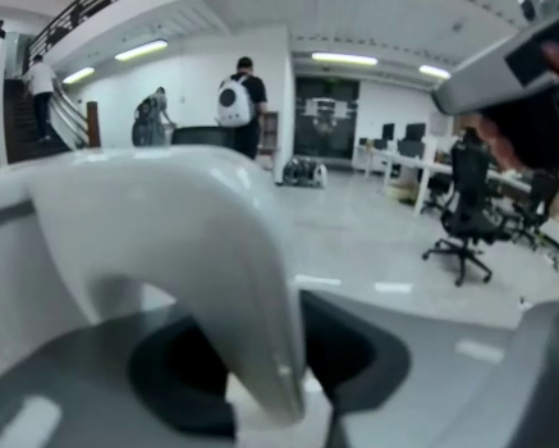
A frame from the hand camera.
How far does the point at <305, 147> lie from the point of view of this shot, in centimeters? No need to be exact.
about 526 cm
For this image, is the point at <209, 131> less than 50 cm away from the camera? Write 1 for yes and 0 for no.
0
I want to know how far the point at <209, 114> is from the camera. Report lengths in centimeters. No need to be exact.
about 285 cm
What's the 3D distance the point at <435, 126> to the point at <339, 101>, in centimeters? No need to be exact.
about 291 cm
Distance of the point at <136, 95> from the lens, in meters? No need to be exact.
about 2.74 m
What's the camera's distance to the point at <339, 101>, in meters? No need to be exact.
about 4.60 m
